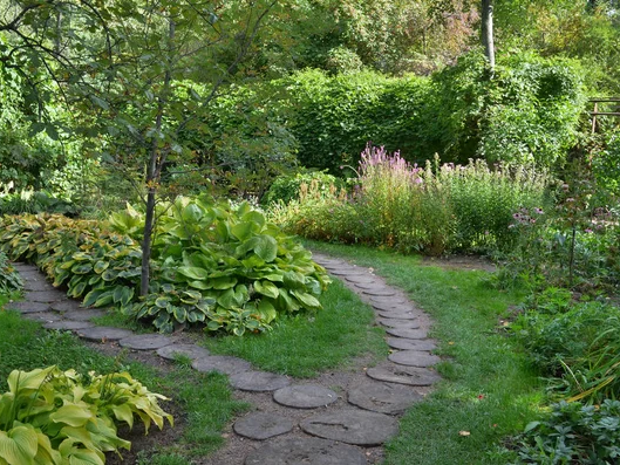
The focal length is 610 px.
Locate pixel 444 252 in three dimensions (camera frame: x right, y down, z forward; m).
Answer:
(1.73, 0.26, 7.89)

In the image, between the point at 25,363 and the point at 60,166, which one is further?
the point at 60,166

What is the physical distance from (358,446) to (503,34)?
54.3ft

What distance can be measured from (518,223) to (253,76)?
351 centimetres

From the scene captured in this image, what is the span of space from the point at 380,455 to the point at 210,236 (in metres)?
1.48

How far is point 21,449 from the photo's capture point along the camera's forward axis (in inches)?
83.0

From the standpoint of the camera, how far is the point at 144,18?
2657 mm

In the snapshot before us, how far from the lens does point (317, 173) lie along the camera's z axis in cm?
1037

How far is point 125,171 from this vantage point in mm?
4331

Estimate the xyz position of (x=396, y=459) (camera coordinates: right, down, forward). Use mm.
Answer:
(377, 988, 2665)

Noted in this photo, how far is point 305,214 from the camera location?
8962mm

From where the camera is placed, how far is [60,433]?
7.74 ft

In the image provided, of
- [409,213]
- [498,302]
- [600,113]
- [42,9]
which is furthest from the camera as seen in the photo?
[600,113]

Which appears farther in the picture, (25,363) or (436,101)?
(436,101)

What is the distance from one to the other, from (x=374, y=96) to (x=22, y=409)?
11474 mm

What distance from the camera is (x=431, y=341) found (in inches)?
177

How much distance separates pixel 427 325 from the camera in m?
4.94

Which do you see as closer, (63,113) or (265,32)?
(265,32)

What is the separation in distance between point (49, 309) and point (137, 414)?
2.38 m

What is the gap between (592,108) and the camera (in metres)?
12.3

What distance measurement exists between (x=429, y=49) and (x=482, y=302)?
1391 cm

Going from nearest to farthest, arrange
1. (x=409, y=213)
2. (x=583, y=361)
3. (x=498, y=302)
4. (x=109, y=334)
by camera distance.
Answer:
(x=583, y=361)
(x=109, y=334)
(x=498, y=302)
(x=409, y=213)

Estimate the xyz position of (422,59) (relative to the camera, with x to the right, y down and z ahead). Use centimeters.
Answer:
(315, -486, 1720)
